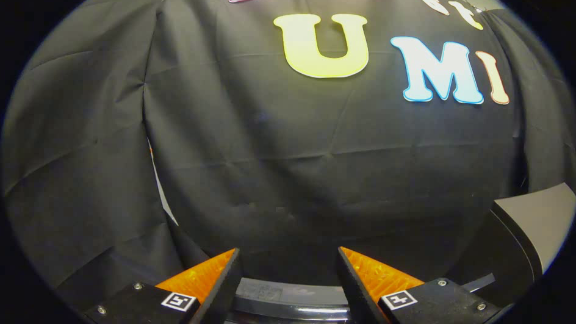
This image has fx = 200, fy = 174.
| the spot at pixel <198, 102> depth value | 54.8 cm |
| the spot at pixel <259, 191> depth value | 63.4 cm |
| the spot at pixel <274, 116> depth value | 59.1 cm |
